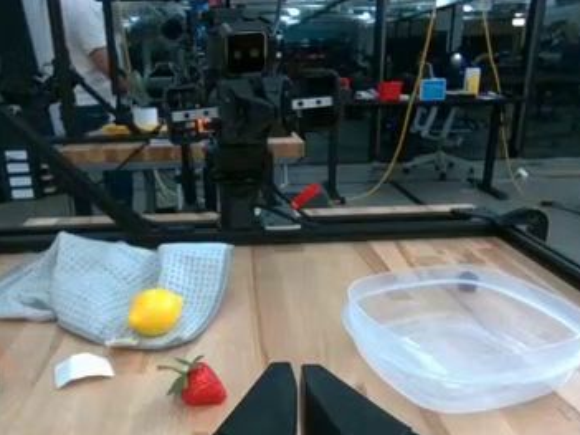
Input: Suppose the photo fades out column by column, beginning on the left. Is the yellow lemon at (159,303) gone before the middle of the picture?
Output: Yes
Input: To drop the yellow lemon out of the shot soonest, which way should the camera pan, left or right?
Output: Right
